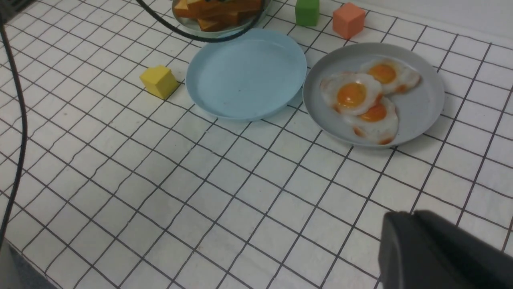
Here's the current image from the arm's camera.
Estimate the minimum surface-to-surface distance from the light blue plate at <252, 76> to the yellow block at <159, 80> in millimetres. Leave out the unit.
17
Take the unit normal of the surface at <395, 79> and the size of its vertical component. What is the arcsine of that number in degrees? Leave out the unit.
85
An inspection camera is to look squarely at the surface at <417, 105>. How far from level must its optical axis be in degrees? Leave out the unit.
88
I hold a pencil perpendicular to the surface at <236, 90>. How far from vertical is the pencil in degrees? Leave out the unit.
0
